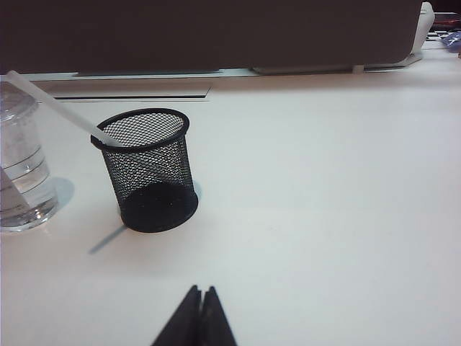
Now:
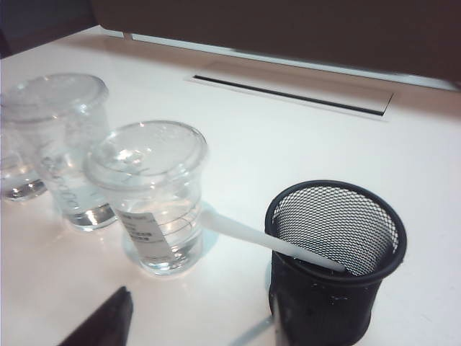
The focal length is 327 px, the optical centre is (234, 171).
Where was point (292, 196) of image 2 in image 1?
[114, 124]
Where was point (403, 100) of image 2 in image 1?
[219, 86]
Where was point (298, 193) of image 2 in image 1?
[119, 122]
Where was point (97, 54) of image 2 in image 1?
out of view
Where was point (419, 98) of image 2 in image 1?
[230, 83]
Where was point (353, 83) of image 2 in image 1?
[182, 82]
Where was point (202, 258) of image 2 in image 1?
[60, 210]
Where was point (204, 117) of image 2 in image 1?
[50, 124]
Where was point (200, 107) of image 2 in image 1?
[44, 117]
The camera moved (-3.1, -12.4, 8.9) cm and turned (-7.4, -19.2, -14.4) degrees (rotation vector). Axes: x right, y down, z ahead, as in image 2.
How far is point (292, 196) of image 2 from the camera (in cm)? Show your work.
Match in image 1: (114, 124)
Lens distortion: small
Corrected for the turn = (114, 124) rotated by (7.4, 19.2, 14.4) degrees = (246, 69)
Disparity in y = 69 - 196 = -127 px
Pixels from centre = 69 - 171 = -102 px
Depth = (focal length * move down - pixels from centre * move ahead) / disparity = (327 * (-12.4) - (-102) * 8.9) / (-127) = (-4054.8 - (-907.8)) / (-127) = -3147 / (-127) = 24.8 cm
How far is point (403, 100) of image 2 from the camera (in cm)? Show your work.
Match in image 1: (219, 86)
Lens distortion: small
Corrected for the turn = (219, 86) rotated by (7.4, 19.2, 14.4) degrees = (362, 46)
Disparity in y = 46 - 100 = -54 px
Pixels from centre = 46 - 171 = -125 px
Depth = (focal length * move down - pixels from centre * move ahead) / disparity = (327 * (-12.4) - (-125) * 8.9) / (-54) = (-4054.8 - (-1112.5)) / (-54) = -2942.3 / (-54) = 54.5 cm
